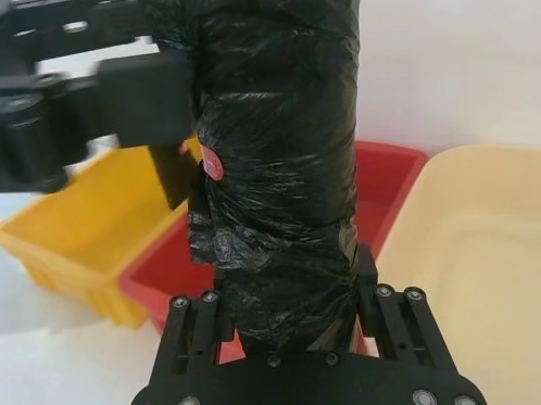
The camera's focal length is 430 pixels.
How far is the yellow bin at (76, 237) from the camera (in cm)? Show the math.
True span ≈ 15.2 cm
Opposite edges: (49, 288), (168, 208)
Span in the image = √((168 − 49)² + (288 − 208)²) = 143 px
Distance = focal length × true span ÷ span in the image = 430 × 15.2 ÷ 143 = 45.7 cm
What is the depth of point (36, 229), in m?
0.450
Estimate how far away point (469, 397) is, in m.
0.100
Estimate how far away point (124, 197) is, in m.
0.540
